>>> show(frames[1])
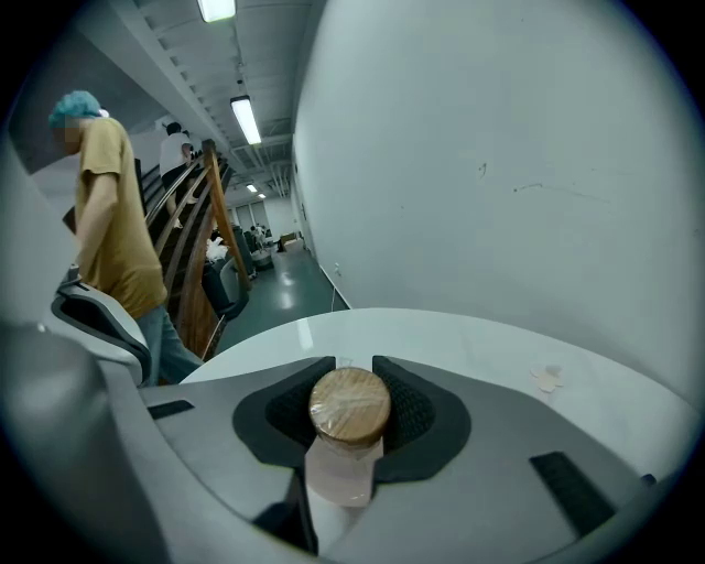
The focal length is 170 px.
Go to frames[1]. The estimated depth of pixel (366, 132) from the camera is 489 mm.
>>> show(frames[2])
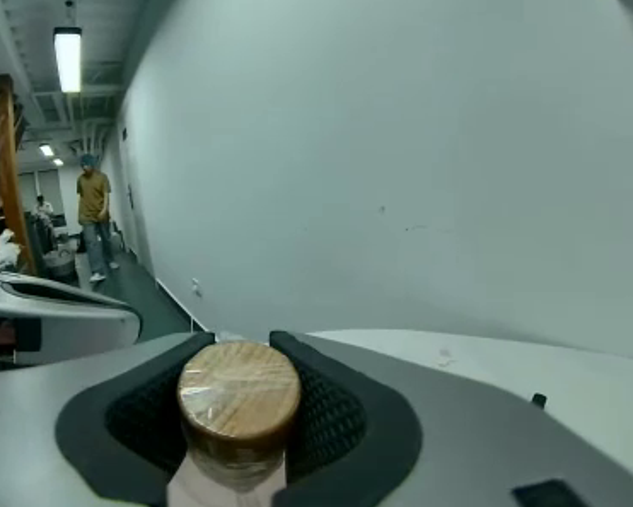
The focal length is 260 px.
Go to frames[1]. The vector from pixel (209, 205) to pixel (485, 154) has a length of 2934 mm.
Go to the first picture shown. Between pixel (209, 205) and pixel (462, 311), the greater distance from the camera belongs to pixel (209, 205).
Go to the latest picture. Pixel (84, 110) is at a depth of 2424 mm.
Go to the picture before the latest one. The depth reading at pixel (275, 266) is 3584 mm.
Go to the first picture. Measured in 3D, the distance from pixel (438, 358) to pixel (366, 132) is 700 mm.
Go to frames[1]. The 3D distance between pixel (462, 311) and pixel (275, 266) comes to 3822 mm.
